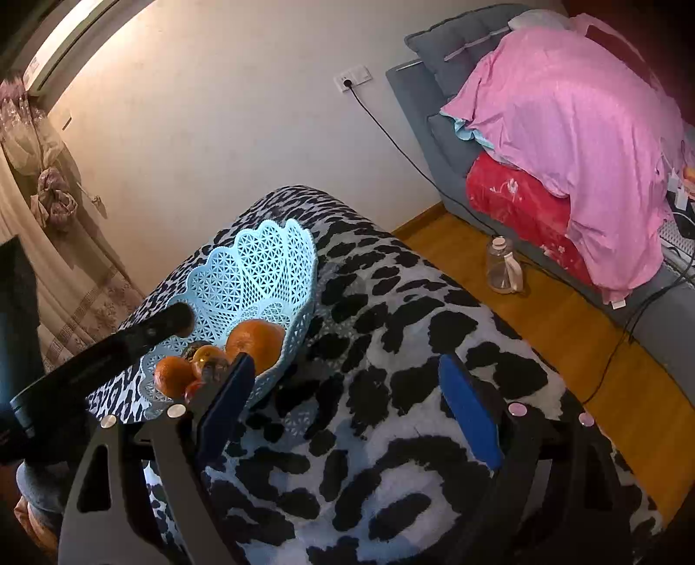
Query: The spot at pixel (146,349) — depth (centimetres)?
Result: Maybe 12.4 centimetres.
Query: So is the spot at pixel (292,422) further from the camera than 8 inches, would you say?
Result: Nope
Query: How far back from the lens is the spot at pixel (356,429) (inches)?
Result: Somewhere near 5.2 inches.
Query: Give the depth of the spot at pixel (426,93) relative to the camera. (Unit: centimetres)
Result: It's 98.3 centimetres away.
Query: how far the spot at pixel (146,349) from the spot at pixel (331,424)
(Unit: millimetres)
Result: I get 120 millimetres.
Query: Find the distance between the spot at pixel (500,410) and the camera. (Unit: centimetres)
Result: Approximately 6.8 centimetres.
